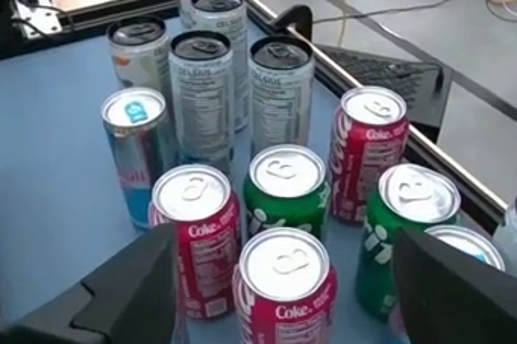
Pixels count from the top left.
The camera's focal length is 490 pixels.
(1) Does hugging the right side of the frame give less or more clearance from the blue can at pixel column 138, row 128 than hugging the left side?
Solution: more
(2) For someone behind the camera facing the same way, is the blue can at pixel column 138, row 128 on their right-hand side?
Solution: no
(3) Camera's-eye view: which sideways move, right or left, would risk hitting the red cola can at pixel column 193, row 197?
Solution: left
